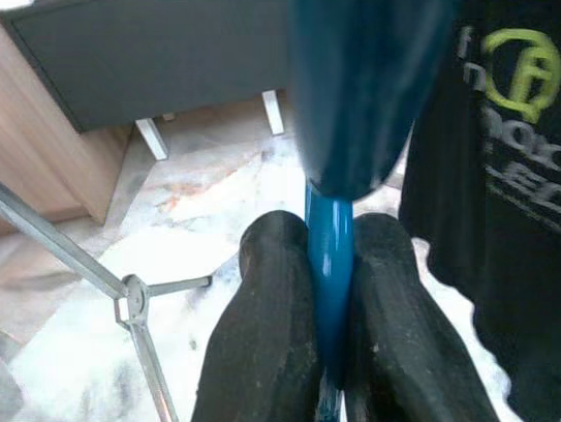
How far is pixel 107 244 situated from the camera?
1.147 m

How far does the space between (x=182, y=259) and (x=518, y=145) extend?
2.784 ft

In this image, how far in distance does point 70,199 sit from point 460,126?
1.028 metres

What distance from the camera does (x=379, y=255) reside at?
7.9cm

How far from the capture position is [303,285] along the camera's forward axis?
72 millimetres

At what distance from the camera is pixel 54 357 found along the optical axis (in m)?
0.931

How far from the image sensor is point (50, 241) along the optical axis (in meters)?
0.513

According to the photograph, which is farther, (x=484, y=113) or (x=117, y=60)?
(x=117, y=60)

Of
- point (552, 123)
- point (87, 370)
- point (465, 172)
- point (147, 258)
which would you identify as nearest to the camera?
point (552, 123)

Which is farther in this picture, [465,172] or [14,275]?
[14,275]

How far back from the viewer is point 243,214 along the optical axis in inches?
44.28

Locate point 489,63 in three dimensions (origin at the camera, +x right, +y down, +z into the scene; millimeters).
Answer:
(179, -126, 352)

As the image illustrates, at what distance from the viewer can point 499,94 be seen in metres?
0.360

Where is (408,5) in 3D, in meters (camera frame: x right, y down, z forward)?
(0.019, -0.030, 0.061)

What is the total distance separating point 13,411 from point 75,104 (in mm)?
736

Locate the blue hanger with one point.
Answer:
(330,269)

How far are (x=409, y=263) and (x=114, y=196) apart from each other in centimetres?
131.2

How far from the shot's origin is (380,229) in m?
0.089
